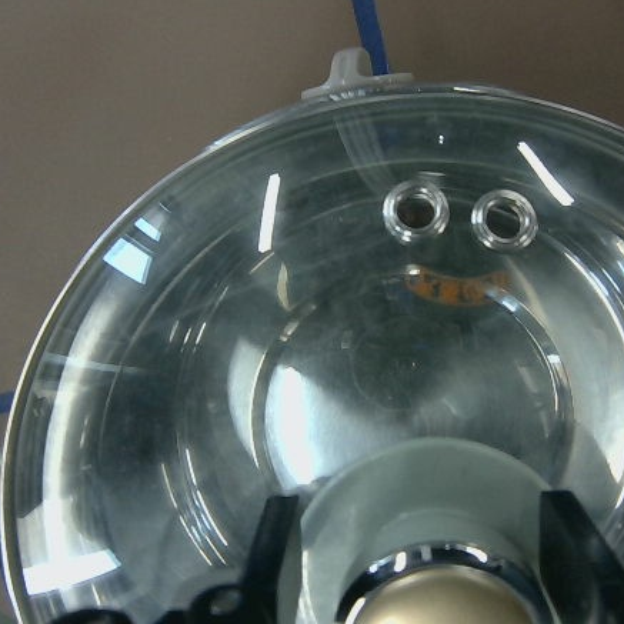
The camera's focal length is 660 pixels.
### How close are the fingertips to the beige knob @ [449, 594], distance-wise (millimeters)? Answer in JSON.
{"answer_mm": 28}

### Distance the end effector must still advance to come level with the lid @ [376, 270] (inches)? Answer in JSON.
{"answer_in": 4.4}

